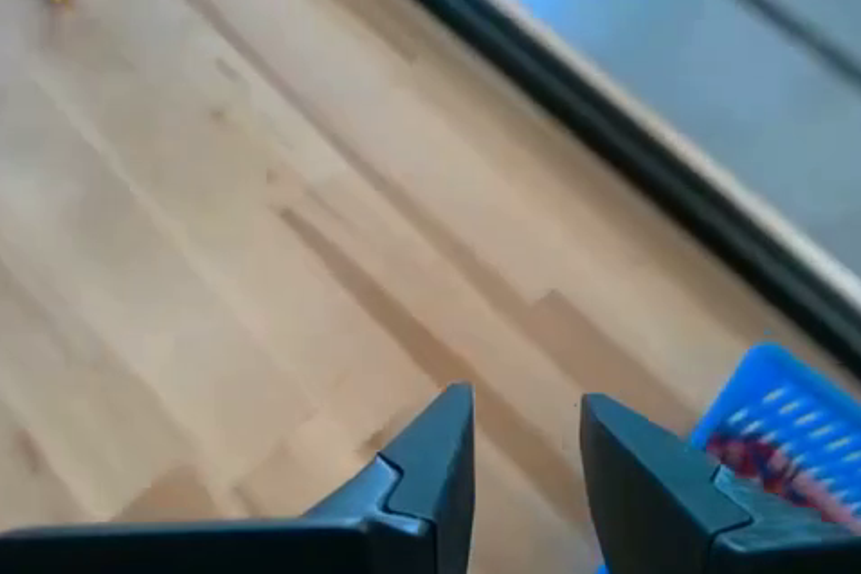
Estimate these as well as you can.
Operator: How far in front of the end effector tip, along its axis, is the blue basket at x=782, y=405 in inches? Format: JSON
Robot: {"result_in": 3.6}
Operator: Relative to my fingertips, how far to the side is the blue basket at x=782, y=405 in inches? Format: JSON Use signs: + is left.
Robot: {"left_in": -3.8}
